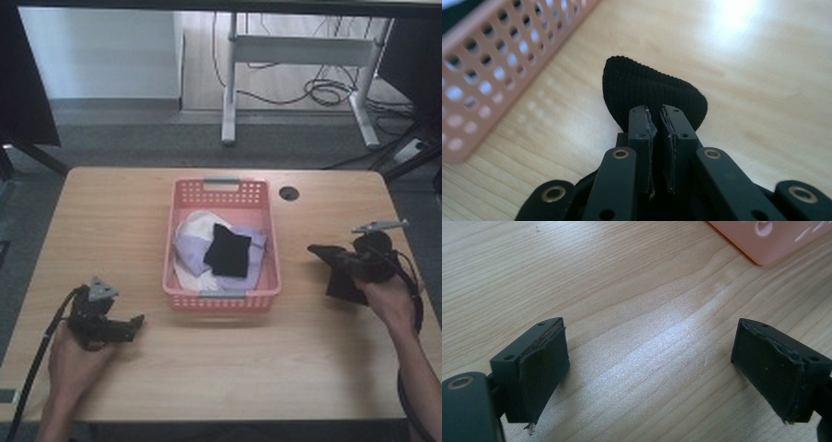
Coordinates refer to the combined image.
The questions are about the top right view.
How far is the surface at x=763, y=107 from me, looking through this camera?
1: 19.2 cm 2: 35.0 cm
1
Please report the distance between the lens and the small black ribbed cloth at pixel x=651, y=94.
1: 4.0 cm 2: 12.1 cm 3: 6.9 cm
2
quick q: the surface at x=774, y=114 farther from cam than the surface at x=670, y=119?
1: No 2: Yes
2
Depth reading at the surface at x=602, y=39?
1: 12.6 cm 2: 7.0 cm 3: 22.5 cm 4: 3.9 cm
3
Give me the range from the camera to the surface at x=710, y=27.
1: 23.4 cm 2: 35.1 cm 3: 52.9 cm
1
From this vantage point, how far off is the surface at x=547, y=175?
1: 8.4 cm 2: 16.5 cm
2
